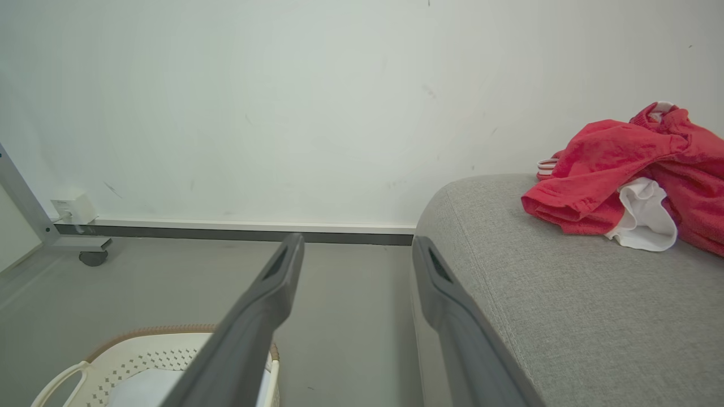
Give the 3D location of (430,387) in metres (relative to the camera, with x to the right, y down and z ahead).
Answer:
(0.085, 0.196, 0.330)

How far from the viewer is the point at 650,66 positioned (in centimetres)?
51.8

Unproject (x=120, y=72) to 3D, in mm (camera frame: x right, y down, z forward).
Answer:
(-542, -348, 599)

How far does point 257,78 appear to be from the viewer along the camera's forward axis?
0.594 metres

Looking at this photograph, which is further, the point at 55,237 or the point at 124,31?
the point at 55,237

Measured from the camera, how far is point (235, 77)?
0.595 metres

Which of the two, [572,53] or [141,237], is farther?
[141,237]

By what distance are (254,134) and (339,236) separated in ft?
1.138

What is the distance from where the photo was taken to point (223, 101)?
0.625 meters

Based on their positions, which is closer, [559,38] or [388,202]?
[559,38]

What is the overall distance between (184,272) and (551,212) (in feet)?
2.691

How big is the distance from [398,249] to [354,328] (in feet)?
0.929

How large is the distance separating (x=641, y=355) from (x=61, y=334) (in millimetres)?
961

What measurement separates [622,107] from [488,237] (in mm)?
556

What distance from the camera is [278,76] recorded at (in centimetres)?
58.9

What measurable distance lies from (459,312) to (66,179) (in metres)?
1.133

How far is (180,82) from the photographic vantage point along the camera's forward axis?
0.606 m

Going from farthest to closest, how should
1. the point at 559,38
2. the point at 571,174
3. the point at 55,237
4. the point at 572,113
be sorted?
1. the point at 55,237
2. the point at 572,113
3. the point at 559,38
4. the point at 571,174

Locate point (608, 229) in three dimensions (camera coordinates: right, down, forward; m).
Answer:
(0.246, 0.004, 0.265)

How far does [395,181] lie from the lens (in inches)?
27.85

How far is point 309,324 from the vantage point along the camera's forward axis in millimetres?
602

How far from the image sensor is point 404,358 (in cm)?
53.5

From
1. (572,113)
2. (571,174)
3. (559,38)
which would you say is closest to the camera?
(571,174)
